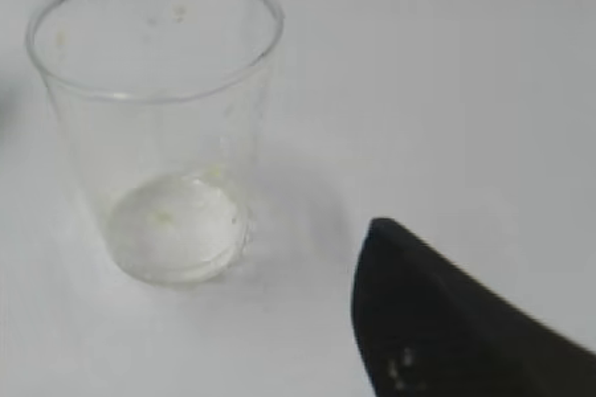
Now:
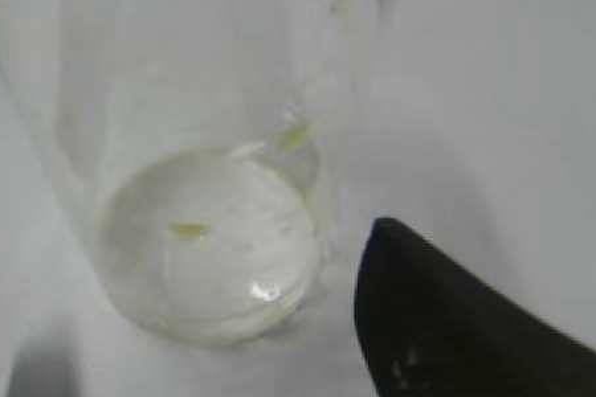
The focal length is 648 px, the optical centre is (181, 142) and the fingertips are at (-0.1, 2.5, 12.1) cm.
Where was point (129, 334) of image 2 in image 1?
[127, 279]
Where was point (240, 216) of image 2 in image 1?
[193, 210]
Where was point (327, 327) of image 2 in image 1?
[244, 276]
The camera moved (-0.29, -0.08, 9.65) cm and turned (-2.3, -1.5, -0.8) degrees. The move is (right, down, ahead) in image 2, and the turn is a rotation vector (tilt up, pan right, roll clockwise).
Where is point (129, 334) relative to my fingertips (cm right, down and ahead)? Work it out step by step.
Same point in image 1: (127, 279)
Lens distortion: small
With the camera's turn undone = (127, 279) rotated by (2.3, 1.5, 0.8) degrees = (143, 251)
Shift in y = 251 - 334 = -83 px
Pixels from centre = 251 - 142 = 109 px
Depth = (focal length · move down - pixels from centre · move ahead) / shift = (648 · (-0.08) - 109 · 9.65) / (-83) = (-51.84 - 1051.85) / (-83) = -1103.69 / (-83) = 13.3 cm
Right of the camera = (x - centre x) · depth / focal length = (129 - 181) · 13.3 / 648 = -1.1 cm
Down from the camera = (y - centre y) · depth / focal length = (334 - 142) · 13.3 / 648 = 3.9 cm
From the fingertips = (right, down, depth) - fingertips = (-1.1, 3.9, 13.3) - (-0.1, 2.5, 12.1) = (-1.0, 1.4, 1.2) cm
Between the fingers? maybe
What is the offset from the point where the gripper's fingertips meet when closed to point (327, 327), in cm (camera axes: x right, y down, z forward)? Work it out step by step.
Same point in image 1: (244, 276)
Lens distortion: small
With the camera's turn undone = (244, 276) rotated by (2.3, 1.5, 0.8) degrees = (259, 250)
Shift in y = 250 - 327 = -77 px
Pixels from centre = 250 - 142 = 108 px
Depth = (focal length · move down - pixels from centre · move ahead) / shift = (648 · (-0.08) - 108 · 9.65) / (-77) = (-51.84 - 1042.2) / (-77) = -1094.04 / (-77) = 14.2 cm
Right of the camera = (x - centre x) · depth / focal length = (327 - 181) · 14.2 / 648 = 3.2 cm
Down from the camera = (y - centre y) · depth / focal length = (327 - 142) · 14.2 / 648 = 4.1 cm
From the fingertips = (right, down, depth) - fingertips = (3.2, 4.1, 14.2) - (-0.1, 2.5, 12.1) = (3.3, 1.6, 2.1) cm
Between the fingers? no
